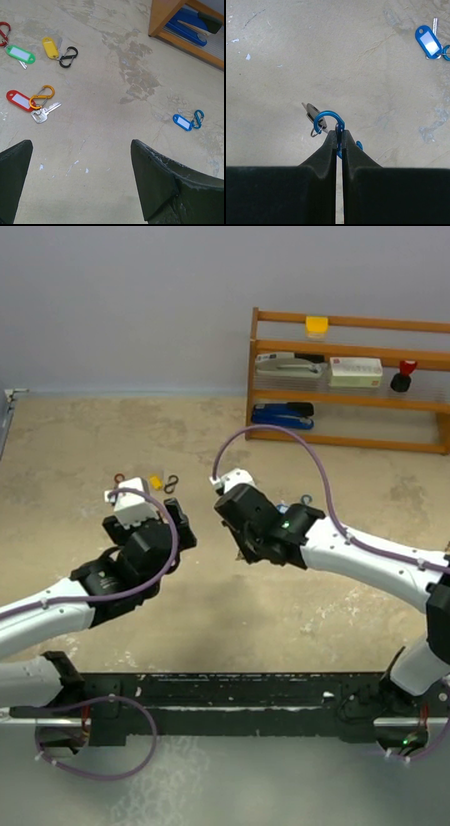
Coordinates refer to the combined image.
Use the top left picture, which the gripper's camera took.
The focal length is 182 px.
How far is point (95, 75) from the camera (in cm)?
35.1
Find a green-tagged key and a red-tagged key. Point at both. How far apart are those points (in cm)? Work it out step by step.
Green-tagged key: pixel (19, 54), depth ≈ 31.1 cm
Red-tagged key: pixel (19, 100), depth ≈ 28.6 cm
Offset in the image plane ≈ 8.3 cm
Depth offset = 31.1 − 28.6 = 2.5 cm
Distance = √(offset in the image plane² + depth offset²) = √(8.3² + 2.5²) = 8.7 cm
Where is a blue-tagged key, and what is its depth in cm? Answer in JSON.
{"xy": [183, 122], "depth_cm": 38.2}
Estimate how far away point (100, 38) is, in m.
0.384
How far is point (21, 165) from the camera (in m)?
0.125
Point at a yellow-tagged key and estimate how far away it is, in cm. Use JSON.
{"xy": [51, 46], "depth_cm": 33.5}
